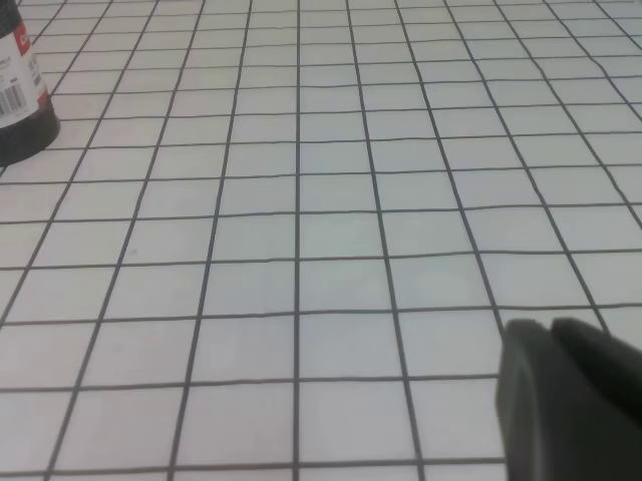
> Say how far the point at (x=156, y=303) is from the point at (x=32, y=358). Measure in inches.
2.0 inches
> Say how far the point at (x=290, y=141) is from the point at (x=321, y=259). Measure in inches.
4.1 inches
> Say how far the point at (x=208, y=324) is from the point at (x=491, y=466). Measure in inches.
4.7 inches
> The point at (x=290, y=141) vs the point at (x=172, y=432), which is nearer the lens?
The point at (x=172, y=432)
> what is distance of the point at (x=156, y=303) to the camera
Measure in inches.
10.2 inches
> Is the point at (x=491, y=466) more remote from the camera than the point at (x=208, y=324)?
No
